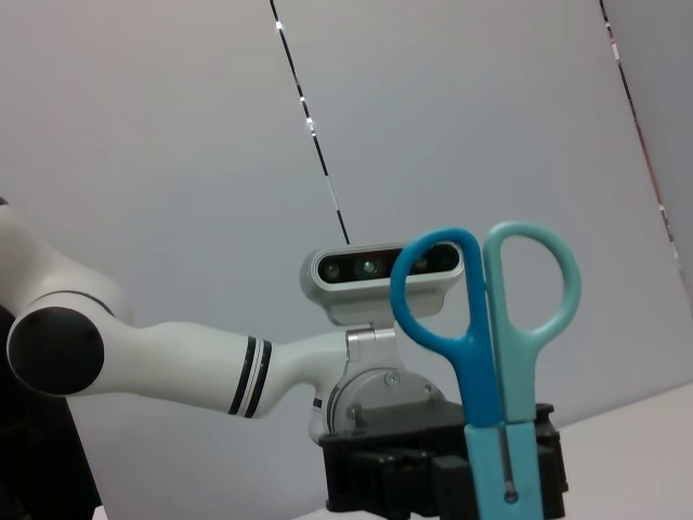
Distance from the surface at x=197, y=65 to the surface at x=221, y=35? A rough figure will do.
5 cm
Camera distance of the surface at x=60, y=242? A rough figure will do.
Close to 83 cm.
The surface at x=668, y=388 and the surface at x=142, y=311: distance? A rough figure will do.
Somewhere around 69 cm.
